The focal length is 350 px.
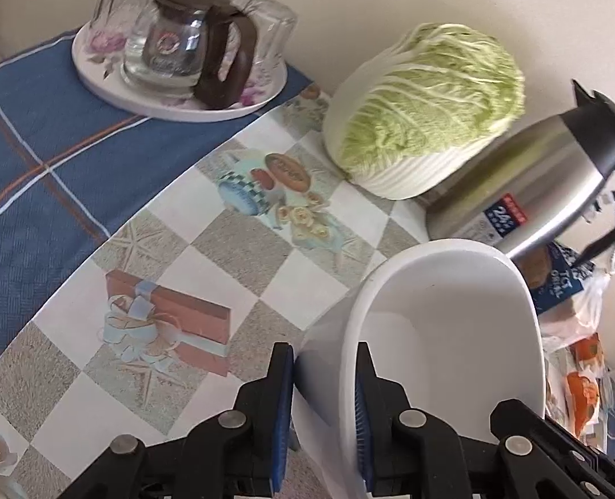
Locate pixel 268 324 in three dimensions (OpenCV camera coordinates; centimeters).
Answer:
(-2.9, 5.5, 25.2)

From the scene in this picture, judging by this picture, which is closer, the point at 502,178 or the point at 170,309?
the point at 170,309

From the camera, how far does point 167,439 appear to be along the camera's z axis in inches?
7.03

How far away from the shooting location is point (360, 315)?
0.09m

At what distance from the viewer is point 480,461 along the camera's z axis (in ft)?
0.20

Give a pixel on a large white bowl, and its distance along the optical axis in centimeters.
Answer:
(450,328), 15.0 centimeters

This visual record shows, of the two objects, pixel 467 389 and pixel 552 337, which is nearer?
pixel 467 389

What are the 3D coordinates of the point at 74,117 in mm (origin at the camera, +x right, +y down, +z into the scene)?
(-217, -124, 256)

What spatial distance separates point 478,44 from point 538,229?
0.20 metres

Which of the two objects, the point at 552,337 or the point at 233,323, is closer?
the point at 233,323

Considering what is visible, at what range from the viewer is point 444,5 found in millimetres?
327

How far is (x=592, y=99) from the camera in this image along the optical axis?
24.2cm

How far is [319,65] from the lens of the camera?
0.45 m

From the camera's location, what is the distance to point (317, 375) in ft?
0.31

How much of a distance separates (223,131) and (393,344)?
270 millimetres

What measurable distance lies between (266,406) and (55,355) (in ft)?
0.56

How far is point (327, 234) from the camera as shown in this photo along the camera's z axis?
32.5 centimetres

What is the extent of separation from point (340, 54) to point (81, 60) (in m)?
0.33
